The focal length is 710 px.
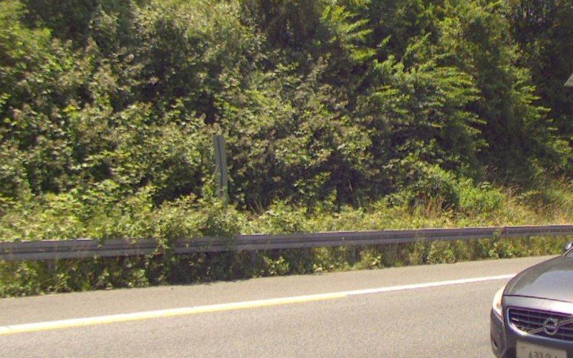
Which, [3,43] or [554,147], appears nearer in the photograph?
[3,43]

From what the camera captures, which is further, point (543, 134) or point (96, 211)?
point (543, 134)

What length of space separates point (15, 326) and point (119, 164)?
707cm

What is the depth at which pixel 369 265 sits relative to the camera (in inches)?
609

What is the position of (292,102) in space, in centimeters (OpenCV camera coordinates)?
(20, -214, 2092)

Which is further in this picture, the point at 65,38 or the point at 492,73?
the point at 492,73

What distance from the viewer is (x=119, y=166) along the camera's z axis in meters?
15.0

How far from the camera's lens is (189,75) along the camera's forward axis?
1940 centimetres

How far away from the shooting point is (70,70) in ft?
54.9

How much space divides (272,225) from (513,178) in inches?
576

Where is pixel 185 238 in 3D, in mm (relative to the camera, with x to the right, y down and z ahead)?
(-1824, 1056, 13227)

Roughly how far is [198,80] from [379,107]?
6.17m

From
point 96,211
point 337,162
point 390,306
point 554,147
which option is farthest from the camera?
point 554,147

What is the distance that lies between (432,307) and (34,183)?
874 centimetres

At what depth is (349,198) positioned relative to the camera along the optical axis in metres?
19.7

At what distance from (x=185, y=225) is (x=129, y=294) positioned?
2405mm

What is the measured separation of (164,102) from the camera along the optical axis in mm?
20484

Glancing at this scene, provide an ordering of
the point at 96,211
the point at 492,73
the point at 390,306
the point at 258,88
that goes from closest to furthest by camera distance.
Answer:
the point at 390,306, the point at 96,211, the point at 258,88, the point at 492,73

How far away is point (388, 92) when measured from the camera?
22613mm

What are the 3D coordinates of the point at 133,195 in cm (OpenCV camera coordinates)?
(-314, 33, 1506)

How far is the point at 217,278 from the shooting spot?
13206 mm

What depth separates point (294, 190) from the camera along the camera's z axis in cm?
1862

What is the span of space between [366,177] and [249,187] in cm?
366
